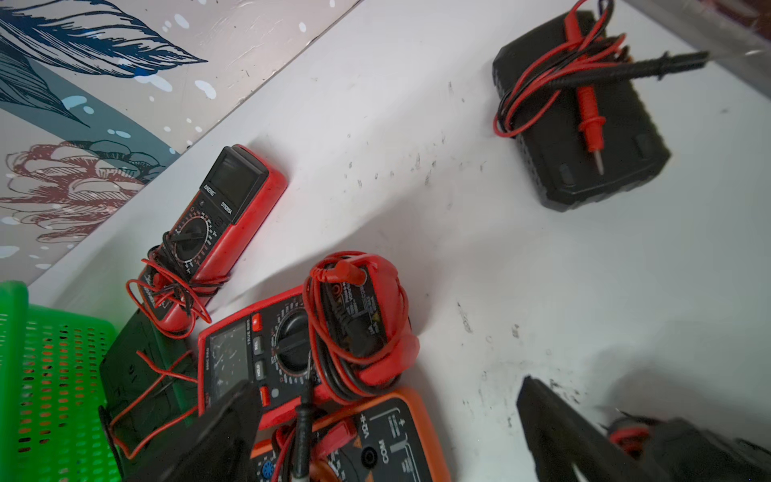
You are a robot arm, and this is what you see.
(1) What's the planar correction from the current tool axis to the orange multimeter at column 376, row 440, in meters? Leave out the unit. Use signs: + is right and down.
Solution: (-0.008, 0.088)
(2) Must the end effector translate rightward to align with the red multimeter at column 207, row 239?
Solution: No
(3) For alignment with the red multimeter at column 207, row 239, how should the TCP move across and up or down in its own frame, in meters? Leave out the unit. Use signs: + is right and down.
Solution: (-0.185, 0.036)
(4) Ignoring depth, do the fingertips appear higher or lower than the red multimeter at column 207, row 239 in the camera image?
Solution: Lower
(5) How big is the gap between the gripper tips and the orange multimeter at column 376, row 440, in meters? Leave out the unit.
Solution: 0.095
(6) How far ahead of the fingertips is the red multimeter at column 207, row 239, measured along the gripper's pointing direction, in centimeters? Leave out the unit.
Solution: 18.1
